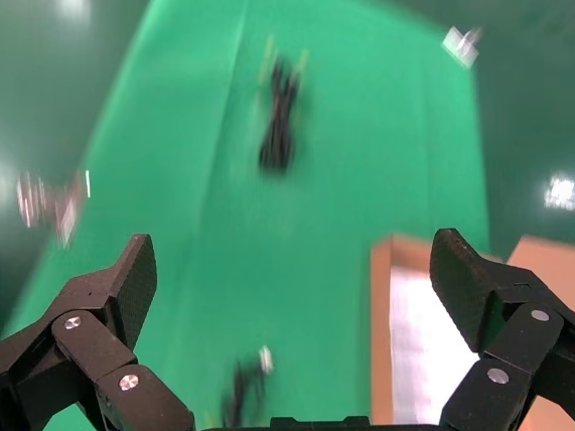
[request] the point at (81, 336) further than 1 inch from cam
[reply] Yes.
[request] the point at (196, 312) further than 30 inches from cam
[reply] No.
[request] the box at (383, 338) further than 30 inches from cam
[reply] No.
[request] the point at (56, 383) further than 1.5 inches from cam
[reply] Yes.
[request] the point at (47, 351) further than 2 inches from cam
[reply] Yes.
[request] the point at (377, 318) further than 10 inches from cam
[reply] Yes.
